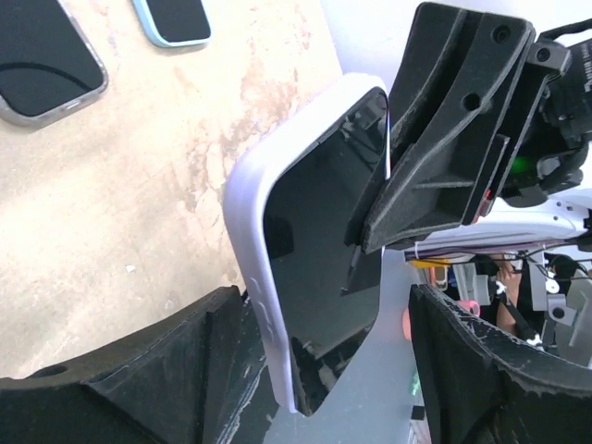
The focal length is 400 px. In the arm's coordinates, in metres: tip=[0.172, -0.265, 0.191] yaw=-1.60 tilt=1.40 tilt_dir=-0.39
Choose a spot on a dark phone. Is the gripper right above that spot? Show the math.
Dark phone: at (178, 18)
Where the gripper would land: (321, 293)
Gap right in the picture ≈ 0.038 m (measured in the arm's xy plane; from this camera angle, the point appears left of the landing spot)
Gap up in the picture ≈ 0.253 m
Picture right, in the arm's axes = (cos(yaw), sin(yaw)) = (cos(-1.60), sin(-1.60)) = (-0.029, -1.000)
Picture up, in the arm's axes = (-sin(yaw), cos(yaw)) = (1.000, -0.029)
Move = gap right · picture right + gap up · picture up = 0.038 · (-0.029, -1.000) + 0.253 · (1.000, -0.029) = (0.252, -0.045) m
Target = tip + move = (0.172, -0.265) + (0.252, -0.045) = (0.424, -0.310) m
Length of the move = √(0.252² + (-0.045)²) = 0.256 m
Lined up (within 0.02 m)? 0.256 ≥ 0.02, so no
